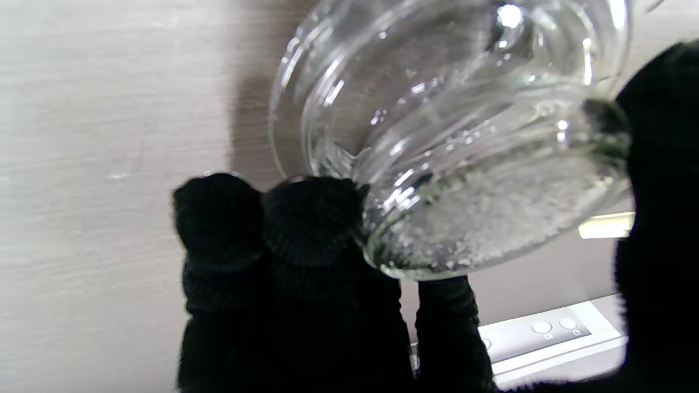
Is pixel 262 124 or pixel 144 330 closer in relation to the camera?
pixel 262 124

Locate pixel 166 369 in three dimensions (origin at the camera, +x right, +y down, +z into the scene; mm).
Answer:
(-175, 162, 272)

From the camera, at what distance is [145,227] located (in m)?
0.116

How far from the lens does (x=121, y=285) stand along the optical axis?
14.4cm

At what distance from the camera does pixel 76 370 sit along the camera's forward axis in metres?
0.228

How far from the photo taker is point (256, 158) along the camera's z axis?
0.327 feet

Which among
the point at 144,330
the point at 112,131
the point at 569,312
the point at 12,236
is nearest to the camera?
the point at 112,131

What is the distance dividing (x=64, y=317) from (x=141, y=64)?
170 millimetres

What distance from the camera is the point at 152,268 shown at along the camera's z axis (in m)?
0.139

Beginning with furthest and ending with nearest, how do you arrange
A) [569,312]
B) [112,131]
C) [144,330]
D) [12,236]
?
[569,312] → [144,330] → [12,236] → [112,131]

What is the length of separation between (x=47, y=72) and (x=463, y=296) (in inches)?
5.63

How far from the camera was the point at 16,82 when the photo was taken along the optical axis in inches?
2.68

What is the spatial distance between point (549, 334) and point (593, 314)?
0.288 ft

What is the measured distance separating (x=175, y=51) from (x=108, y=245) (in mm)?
94

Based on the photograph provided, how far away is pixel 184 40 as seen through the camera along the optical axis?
0.225 feet

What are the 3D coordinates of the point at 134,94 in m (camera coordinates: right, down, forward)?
(-0.057, -0.026, 0.076)

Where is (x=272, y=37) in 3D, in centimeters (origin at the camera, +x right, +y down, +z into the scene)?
(-2.0, -3.8, 7.1)

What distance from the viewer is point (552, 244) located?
0.233m

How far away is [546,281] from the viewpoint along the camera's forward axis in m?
0.312

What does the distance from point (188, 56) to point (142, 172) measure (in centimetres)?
4.6

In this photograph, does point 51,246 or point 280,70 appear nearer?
point 280,70

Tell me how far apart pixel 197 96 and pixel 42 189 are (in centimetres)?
6.3
